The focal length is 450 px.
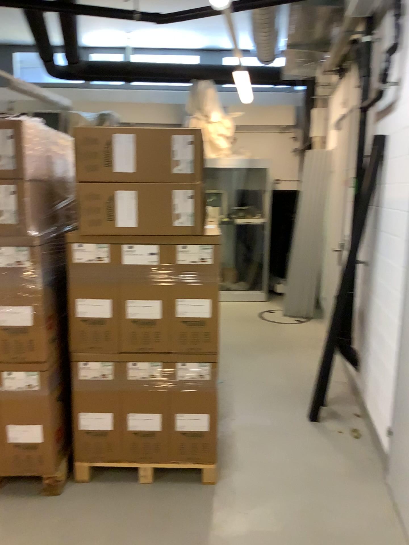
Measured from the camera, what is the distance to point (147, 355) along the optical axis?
7.73ft

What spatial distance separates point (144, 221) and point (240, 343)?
2741mm

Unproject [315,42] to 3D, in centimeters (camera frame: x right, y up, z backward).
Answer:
(104, 210, -423)

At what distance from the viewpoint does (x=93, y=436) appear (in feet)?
8.04

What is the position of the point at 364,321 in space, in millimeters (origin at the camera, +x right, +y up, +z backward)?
(1179, -404, -3324)

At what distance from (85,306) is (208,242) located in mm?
712

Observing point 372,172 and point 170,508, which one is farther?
point 372,172

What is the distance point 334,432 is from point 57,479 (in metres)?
1.75

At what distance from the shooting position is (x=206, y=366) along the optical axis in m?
2.38

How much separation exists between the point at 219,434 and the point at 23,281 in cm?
161

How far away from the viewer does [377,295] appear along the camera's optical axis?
2930mm

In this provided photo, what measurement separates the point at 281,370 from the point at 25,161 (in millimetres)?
2771

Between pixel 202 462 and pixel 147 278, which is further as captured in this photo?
pixel 202 462

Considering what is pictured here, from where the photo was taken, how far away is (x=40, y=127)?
223 cm

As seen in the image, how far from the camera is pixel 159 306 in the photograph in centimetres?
231

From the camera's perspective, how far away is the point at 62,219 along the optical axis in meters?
2.32

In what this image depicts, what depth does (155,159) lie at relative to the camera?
2176 millimetres

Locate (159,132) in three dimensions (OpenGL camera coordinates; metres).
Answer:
(-0.21, 0.64, -2.16)

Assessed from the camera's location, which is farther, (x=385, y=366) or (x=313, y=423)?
(x=313, y=423)

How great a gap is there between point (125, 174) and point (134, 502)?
5.46 feet

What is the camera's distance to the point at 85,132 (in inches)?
85.5

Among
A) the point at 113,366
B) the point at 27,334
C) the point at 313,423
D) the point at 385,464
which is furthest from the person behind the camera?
the point at 313,423

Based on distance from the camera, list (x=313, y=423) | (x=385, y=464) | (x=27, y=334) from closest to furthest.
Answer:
(x=27, y=334) < (x=385, y=464) < (x=313, y=423)
